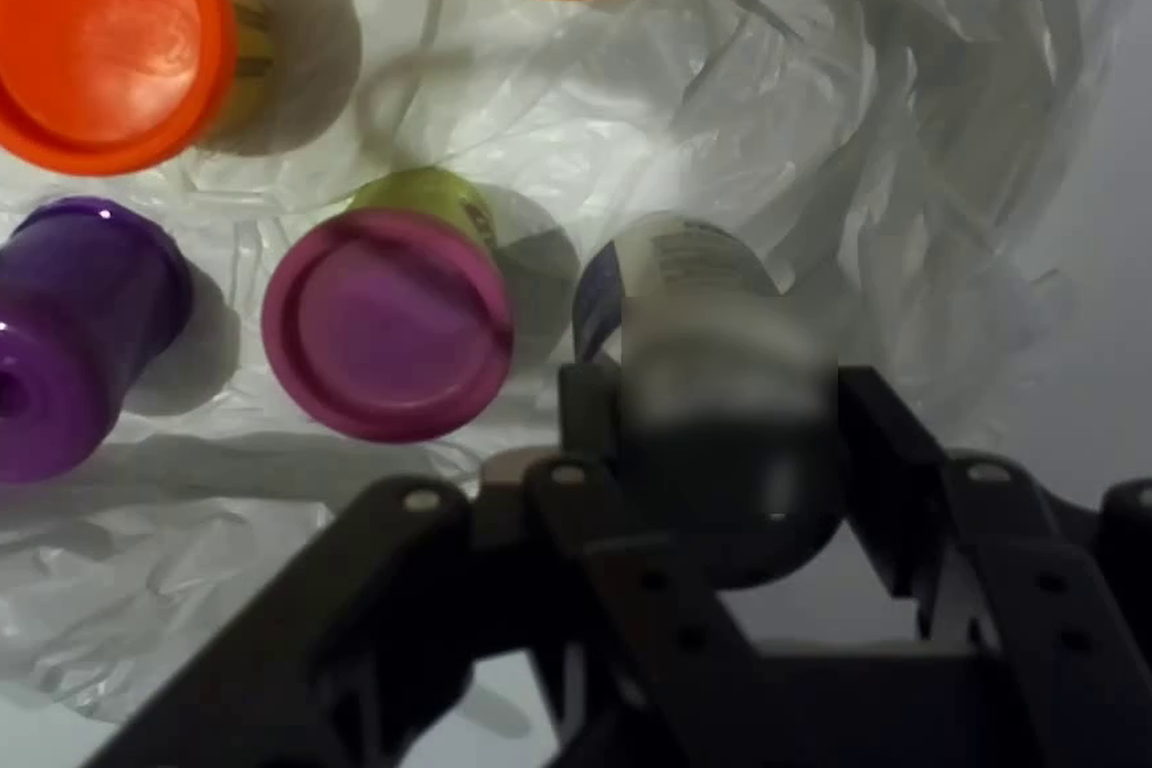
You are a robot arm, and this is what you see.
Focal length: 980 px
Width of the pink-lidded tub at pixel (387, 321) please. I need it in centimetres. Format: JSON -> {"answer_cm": 5.0}
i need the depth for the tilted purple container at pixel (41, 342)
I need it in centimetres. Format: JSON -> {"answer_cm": 19.5}
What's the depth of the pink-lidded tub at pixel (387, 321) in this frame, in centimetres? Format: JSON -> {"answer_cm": 19.9}
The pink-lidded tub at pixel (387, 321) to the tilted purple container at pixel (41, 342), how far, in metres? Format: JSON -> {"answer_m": 0.069}
